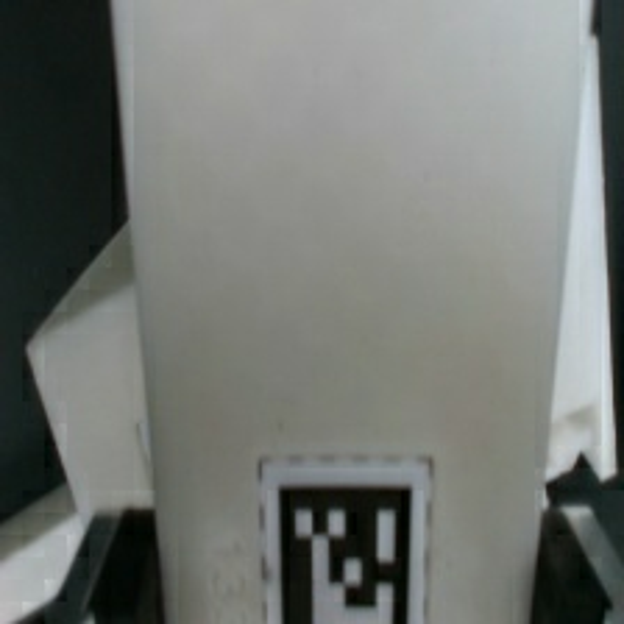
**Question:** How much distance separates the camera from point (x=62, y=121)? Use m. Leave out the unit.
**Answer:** 0.213

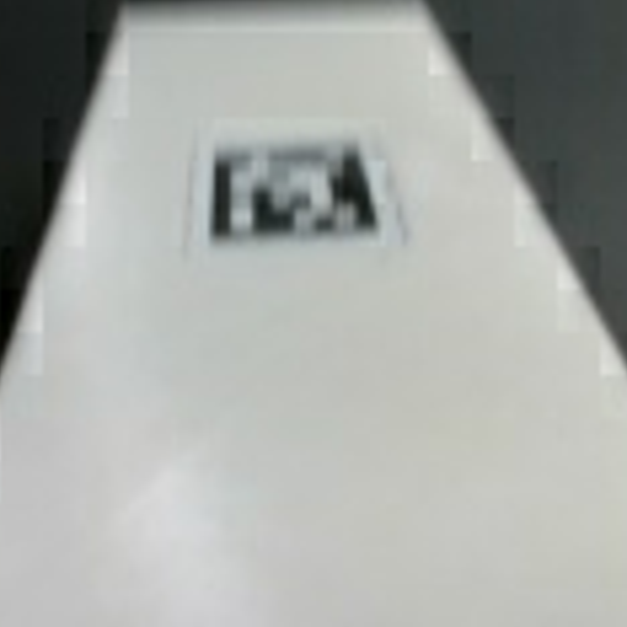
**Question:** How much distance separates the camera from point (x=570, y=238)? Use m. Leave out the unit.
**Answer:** 0.229

